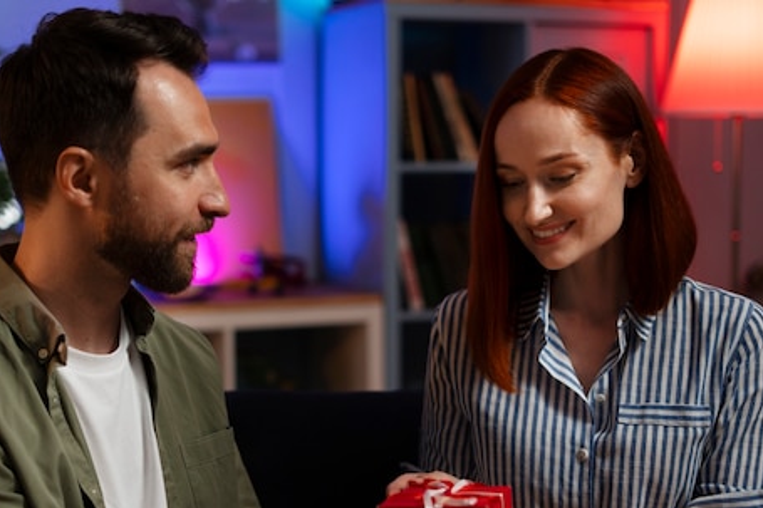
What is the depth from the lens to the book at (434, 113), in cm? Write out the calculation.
Edges: (428, 74), (442, 159)
Actual size across the view: about 25.9 cm
Size in pixels = sqrt((442 - 428)^2 + (159 - 74)^2) = 86 px
Focal length: about 1410 px
Distance = focal length * actual size / size in pixels = 1410 * 25.9 / 86 = 424.6 cm
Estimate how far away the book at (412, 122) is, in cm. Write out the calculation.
Edges: (407, 72), (417, 161)
Actual size across the view: about 26.7 cm
Size in pixels = sqrt((417 - 407)^2 + (161 - 72)^2) = 90 px
Distance = focal length * actual size / size in pixels = 1410 * 26.7 / 90 = 418.3 cm
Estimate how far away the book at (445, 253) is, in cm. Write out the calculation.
Edges: (447, 221), (450, 293)
Actual size across the view: about 21.8 cm
Size in pixels = sqrt((450 - 447)^2 + (293 - 221)^2) = 72 px
Distance = focal length * actual size / size in pixels = 1410 * 21.8 / 72 = 426.9 cm
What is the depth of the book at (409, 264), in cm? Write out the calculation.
Edges: (399, 218), (417, 311)
Actual size across the view: about 28.4 cm
Size in pixels = sqrt((417 - 399)^2 + (311 - 218)^2) = 95 px
Distance = focal length * actual size / size in pixels = 1410 * 28.4 / 95 = 421.5 cm
